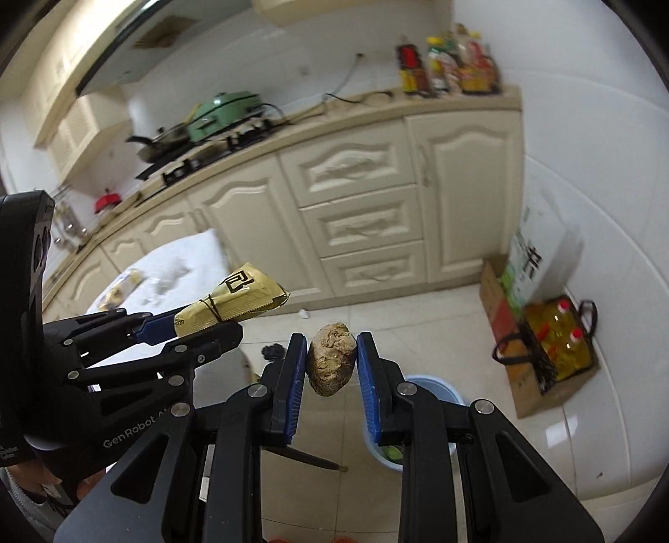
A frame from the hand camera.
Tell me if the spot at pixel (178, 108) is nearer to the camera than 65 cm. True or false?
False.
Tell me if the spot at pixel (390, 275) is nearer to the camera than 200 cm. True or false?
True.
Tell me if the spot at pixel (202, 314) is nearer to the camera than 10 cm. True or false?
False.
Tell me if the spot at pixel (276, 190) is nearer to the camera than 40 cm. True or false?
False.
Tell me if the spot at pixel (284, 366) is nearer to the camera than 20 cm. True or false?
True.
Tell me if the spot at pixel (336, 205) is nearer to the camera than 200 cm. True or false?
True.
